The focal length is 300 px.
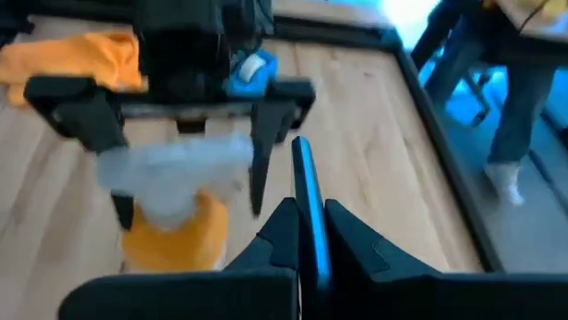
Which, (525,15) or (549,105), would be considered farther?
(549,105)

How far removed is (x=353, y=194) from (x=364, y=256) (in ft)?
1.338

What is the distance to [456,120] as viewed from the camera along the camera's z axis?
1.883 m

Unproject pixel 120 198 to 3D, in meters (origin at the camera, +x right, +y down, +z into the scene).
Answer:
(-0.106, 0.025, 0.194)

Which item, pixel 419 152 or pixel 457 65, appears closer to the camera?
pixel 419 152

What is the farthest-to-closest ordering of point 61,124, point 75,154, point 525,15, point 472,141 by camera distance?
point 472,141, point 525,15, point 75,154, point 61,124

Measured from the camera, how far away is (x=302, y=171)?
112 mm

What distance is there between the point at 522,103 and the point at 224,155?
5.923 ft

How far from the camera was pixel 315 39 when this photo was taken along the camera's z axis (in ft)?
2.145

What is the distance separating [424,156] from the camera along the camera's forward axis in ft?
1.749

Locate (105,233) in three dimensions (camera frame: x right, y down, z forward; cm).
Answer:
(-21.8, 9.0, 36.6)

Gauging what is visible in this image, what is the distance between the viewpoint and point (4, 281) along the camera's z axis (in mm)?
320

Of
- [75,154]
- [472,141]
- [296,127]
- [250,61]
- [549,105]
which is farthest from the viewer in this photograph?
[549,105]

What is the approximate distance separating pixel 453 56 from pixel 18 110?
5.484 ft

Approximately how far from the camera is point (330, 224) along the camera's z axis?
8.9 centimetres

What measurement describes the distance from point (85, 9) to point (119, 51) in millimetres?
185

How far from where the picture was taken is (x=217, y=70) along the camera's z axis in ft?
0.671

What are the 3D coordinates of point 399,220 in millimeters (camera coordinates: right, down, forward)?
(177, 92, 451)

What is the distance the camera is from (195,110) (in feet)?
0.689

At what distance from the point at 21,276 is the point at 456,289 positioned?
43.6 centimetres

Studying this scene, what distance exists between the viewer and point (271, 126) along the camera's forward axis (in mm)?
200

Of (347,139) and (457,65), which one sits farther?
(457,65)

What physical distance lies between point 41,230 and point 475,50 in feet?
5.722
